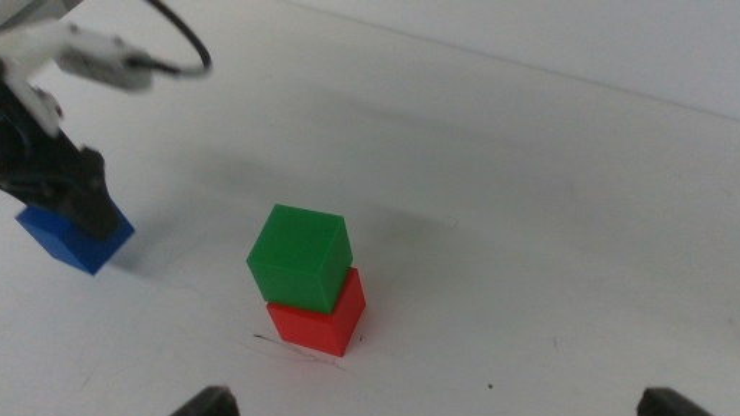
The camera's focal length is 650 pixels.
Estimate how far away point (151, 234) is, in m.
0.568
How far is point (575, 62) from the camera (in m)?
0.631
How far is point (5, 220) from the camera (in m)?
0.593
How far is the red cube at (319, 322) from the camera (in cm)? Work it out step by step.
Real size: about 6.7 cm
Opposite edges: (281, 339), (364, 304)
Size in the image = sqrt((364 - 281)^2 + (339 - 304)^2) = 90 px
Distance = focal length * real size / size in the image = 650 * 6.7 / 90 = 48.4 cm
